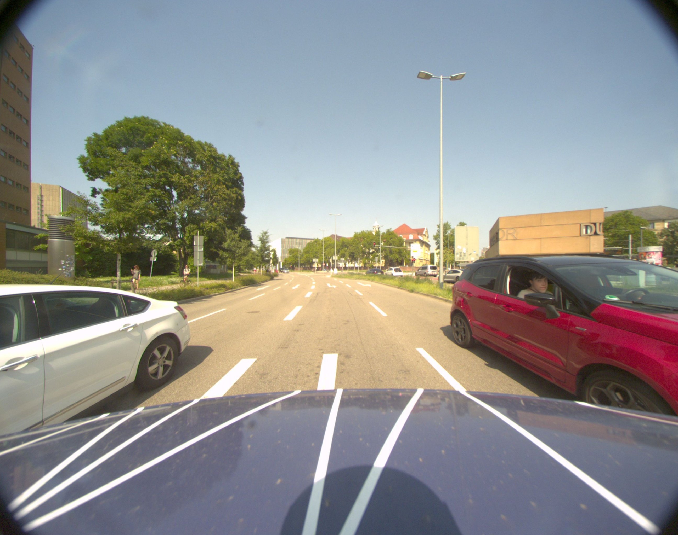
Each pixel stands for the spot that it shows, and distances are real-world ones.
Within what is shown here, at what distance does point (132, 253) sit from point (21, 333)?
30.9 feet

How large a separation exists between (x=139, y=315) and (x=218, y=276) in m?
35.5

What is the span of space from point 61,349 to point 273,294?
14019mm

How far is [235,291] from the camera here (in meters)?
18.4

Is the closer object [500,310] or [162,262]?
[500,310]

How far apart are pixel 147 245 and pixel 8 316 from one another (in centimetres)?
1074

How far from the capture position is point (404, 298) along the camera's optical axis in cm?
1212

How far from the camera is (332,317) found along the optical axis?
26.0 ft

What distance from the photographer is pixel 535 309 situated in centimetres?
316

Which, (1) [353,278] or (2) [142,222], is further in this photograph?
(1) [353,278]

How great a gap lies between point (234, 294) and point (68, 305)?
1537 centimetres

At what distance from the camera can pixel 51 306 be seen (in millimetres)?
2323

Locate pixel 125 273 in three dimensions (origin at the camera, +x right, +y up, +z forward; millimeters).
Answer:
(-26759, -359, 29598)

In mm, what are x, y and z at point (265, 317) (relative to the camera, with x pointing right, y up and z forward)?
(-2655, -1673, 8404)

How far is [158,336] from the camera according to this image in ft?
10.6

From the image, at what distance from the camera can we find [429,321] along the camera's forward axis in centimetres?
699

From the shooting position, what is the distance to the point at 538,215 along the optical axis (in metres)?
27.5

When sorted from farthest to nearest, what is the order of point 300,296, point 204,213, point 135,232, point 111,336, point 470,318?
1. point 204,213
2. point 300,296
3. point 135,232
4. point 470,318
5. point 111,336

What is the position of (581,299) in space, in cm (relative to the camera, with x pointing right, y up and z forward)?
(324, -40, 320)

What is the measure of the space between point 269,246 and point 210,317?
24.6 metres

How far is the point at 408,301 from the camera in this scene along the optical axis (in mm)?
10829

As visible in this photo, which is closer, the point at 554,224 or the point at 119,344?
the point at 119,344

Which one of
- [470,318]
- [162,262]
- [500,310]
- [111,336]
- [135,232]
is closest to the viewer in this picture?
[111,336]
